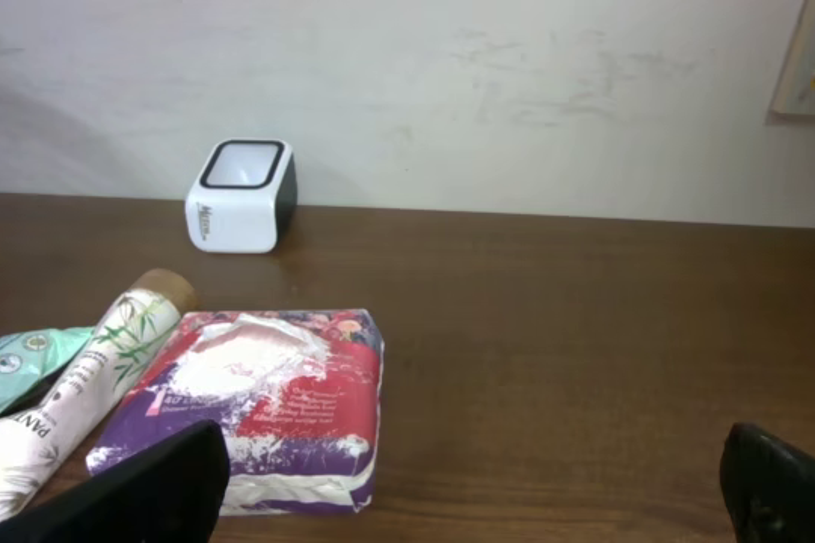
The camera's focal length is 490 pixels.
> For the white leaf-printed tube, what's the left/right correction for the gripper in metres? Digits only. Use signs: + is right.
-0.230
> remaining TCP advance to the white leaf-printed tube in metres? Digits only.
0.124
